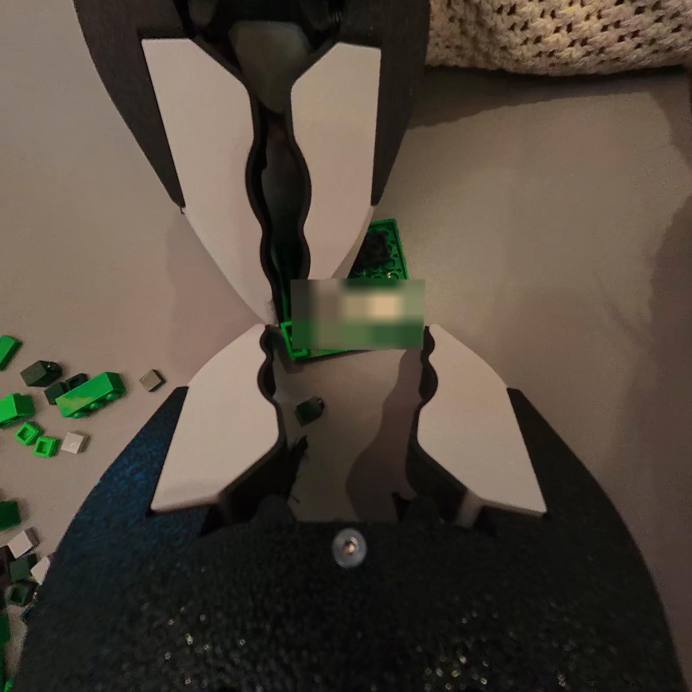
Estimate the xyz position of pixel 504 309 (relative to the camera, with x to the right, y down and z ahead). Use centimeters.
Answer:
(8.1, -1.8, 14.8)

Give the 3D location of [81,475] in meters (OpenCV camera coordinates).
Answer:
(-0.120, 0.059, 0.132)

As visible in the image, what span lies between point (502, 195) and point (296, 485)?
0.185 m

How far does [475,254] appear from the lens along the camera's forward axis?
15.3 centimetres

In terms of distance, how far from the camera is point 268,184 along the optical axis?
0.161m

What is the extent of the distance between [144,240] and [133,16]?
0.099 metres

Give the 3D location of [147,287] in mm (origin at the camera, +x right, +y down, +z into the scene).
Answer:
(-102, -30, 149)

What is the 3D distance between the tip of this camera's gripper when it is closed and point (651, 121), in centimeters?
21.6

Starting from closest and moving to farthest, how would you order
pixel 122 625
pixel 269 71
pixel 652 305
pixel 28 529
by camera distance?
pixel 122 625 → pixel 269 71 → pixel 28 529 → pixel 652 305

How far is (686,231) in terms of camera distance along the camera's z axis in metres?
0.155

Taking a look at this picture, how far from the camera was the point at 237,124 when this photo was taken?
87mm

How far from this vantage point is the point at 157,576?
46 mm

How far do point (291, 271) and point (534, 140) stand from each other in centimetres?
15.9

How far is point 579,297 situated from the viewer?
149 millimetres

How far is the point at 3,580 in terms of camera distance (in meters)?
0.121

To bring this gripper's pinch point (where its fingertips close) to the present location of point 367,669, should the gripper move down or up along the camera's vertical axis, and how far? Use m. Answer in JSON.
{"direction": "down", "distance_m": 0.051}

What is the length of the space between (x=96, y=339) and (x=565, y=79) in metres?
0.301

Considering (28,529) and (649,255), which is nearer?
(28,529)

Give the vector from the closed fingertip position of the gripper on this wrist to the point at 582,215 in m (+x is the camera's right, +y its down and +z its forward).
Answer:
(0.128, -0.062, 0.014)

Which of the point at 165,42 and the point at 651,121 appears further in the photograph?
the point at 651,121

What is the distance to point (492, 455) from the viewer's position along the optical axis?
6.9 cm

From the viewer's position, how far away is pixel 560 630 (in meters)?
0.041

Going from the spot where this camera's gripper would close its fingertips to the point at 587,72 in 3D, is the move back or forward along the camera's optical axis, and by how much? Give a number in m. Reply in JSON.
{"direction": "forward", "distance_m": 0.023}

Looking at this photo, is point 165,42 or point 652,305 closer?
point 165,42

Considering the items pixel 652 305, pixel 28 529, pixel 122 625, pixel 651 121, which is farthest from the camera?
pixel 651 121

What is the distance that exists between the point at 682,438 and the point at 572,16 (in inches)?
8.33

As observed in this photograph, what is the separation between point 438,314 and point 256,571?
129 millimetres
